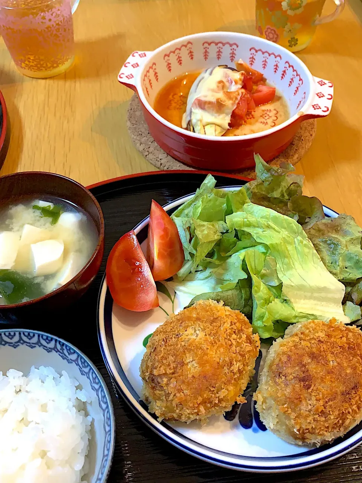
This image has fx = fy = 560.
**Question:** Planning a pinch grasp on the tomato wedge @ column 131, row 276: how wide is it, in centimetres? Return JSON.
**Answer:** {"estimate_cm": 3.4}

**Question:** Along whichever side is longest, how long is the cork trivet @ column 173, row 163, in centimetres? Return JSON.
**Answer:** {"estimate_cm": 17.1}

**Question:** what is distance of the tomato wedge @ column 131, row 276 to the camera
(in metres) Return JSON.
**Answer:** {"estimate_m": 0.429}

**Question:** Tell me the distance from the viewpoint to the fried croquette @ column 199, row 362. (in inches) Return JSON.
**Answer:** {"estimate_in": 14.9}

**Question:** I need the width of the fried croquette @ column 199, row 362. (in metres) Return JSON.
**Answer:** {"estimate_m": 0.077}

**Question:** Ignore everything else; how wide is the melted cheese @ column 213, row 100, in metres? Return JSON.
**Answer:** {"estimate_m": 0.044}

